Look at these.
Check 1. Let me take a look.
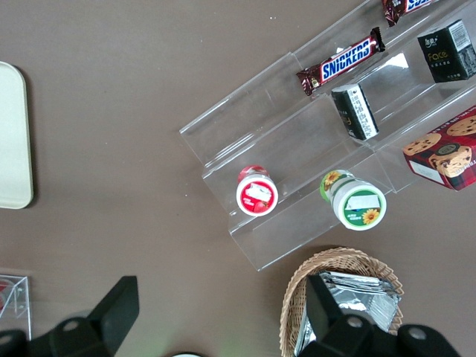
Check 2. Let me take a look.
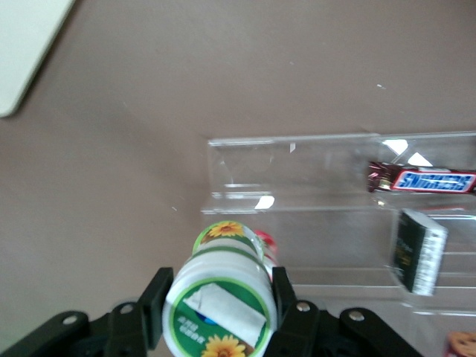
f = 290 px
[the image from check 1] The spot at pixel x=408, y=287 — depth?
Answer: The depth is 60.9 centimeters.
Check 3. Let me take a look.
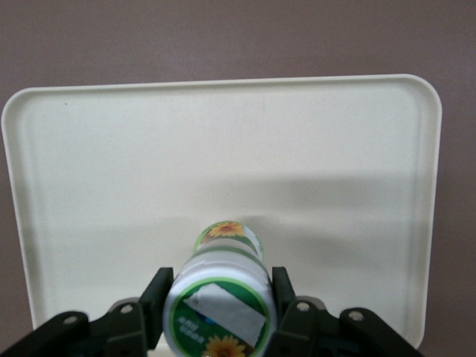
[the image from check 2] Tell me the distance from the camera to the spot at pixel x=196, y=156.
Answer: 43.3 centimeters, roughly.
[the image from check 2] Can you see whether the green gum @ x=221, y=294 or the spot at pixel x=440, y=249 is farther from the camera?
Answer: The spot at pixel x=440, y=249, I'd say.
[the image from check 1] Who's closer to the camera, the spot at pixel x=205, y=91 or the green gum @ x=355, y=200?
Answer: The nearer one is the green gum @ x=355, y=200.
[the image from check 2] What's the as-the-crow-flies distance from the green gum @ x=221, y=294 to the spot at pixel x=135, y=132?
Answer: It comes to 36.6 centimeters.
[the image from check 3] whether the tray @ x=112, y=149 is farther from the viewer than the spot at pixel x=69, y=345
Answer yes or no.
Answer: yes
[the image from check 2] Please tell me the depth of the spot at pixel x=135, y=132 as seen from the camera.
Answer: It's about 43.6 centimeters away.
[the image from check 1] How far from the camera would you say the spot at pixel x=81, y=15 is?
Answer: About 47.2 centimeters.
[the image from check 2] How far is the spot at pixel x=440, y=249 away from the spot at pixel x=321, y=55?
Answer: Straight line: 27.6 centimeters.
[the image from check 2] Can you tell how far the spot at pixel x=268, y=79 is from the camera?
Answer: 40.1 centimeters or so.
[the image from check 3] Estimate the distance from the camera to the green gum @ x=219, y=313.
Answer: The green gum @ x=219, y=313 sits about 12.6 centimeters away.
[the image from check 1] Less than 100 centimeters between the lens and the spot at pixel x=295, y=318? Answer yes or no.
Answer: yes
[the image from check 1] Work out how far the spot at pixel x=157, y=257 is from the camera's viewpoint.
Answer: Depth: 58.5 centimeters.
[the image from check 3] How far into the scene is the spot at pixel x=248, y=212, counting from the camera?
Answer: Somewhere near 27.2 centimeters.
